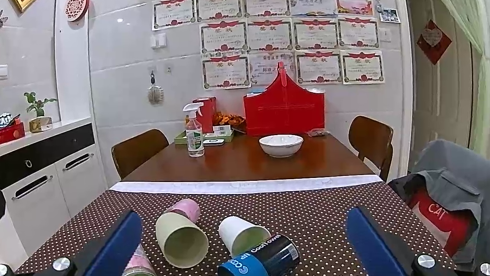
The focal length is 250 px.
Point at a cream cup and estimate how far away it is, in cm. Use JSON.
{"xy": [182, 240], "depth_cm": 41.8}
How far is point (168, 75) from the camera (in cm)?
149.7
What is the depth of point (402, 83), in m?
1.394
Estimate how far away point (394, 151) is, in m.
1.503
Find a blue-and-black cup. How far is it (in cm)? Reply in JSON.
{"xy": [258, 269], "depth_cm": 31.1}
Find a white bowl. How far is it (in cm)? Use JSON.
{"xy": [281, 145], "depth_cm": 92.5}
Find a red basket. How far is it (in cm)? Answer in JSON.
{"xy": [284, 108], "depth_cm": 129.7}
